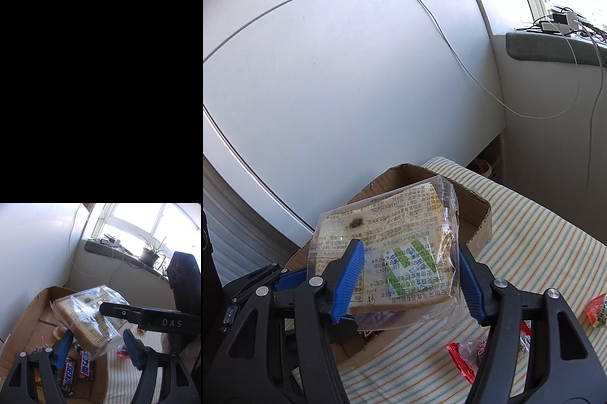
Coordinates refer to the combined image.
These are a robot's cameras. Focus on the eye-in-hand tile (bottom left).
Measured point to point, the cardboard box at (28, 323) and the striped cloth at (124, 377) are 10 inches apart.
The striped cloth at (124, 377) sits 7 inches from the camera.
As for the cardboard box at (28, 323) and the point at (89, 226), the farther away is the point at (89, 226).
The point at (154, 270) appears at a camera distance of 23 inches.
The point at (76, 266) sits 24 inches from the camera.
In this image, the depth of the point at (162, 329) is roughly 3 inches.
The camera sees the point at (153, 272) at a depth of 24 inches.
